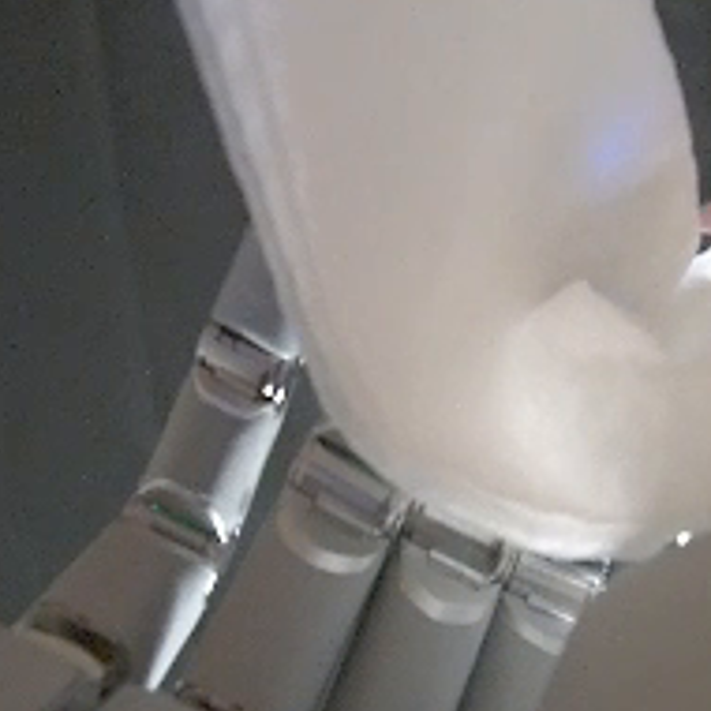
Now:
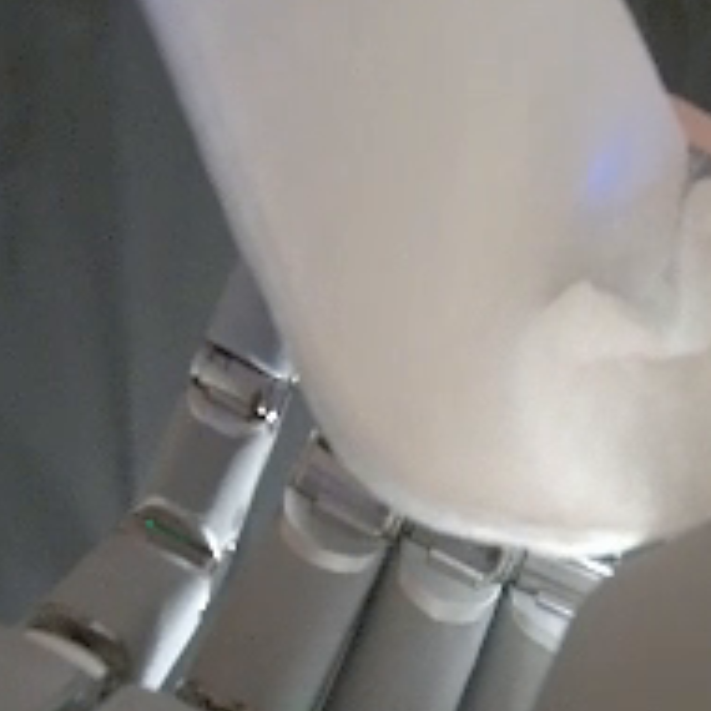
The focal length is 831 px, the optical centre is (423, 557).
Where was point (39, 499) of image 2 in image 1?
hidden
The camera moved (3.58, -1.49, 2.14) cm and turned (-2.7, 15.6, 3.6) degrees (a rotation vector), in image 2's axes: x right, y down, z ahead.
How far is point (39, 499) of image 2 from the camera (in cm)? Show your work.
In image 1: hidden, so can't triangulate
Estimated depth ≈ 59.9 cm
